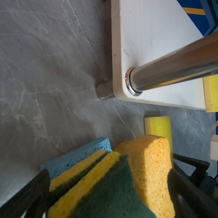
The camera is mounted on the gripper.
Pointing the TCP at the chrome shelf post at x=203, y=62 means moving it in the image up.
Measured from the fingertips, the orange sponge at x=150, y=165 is 7 centimetres away.
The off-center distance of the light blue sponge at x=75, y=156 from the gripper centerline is 3 centimetres to the left.
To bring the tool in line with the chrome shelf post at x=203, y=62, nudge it right.
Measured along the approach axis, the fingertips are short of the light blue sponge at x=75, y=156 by 3 centimetres.
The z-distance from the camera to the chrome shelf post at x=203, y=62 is 8 centimetres.
